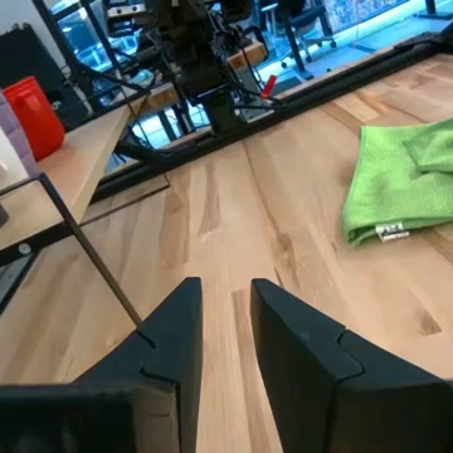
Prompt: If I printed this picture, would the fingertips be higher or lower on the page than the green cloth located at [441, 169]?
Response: lower

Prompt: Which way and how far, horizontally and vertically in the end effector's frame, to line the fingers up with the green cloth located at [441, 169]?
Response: 20.1 cm to the right; 2.2 cm down

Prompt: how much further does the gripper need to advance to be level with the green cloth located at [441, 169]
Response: 25.2 cm

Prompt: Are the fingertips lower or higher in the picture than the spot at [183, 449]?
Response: higher

